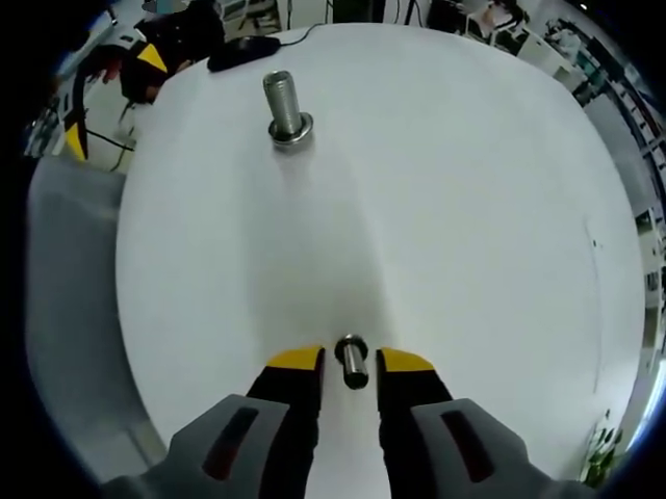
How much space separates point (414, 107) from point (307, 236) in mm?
166

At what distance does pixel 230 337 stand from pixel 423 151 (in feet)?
0.685

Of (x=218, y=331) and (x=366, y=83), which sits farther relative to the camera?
(x=366, y=83)

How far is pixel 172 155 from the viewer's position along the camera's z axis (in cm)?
16.8

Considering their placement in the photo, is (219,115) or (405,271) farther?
(219,115)

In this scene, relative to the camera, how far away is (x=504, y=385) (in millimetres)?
123

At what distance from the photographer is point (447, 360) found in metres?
0.130

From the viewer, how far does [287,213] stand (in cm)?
15.2

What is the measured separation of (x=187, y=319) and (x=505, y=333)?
0.822 ft

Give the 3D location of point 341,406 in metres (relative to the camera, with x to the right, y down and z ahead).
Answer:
(0.001, 0.104, 0.125)

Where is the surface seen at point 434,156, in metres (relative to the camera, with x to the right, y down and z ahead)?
(0.079, -0.083, 0.162)

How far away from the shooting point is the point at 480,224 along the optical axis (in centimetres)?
15.0

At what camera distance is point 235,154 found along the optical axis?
0.164 meters

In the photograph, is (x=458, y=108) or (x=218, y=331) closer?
(x=218, y=331)

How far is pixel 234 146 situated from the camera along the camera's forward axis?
0.166 metres

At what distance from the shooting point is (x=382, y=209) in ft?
0.498

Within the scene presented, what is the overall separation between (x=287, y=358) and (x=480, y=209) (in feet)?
0.567
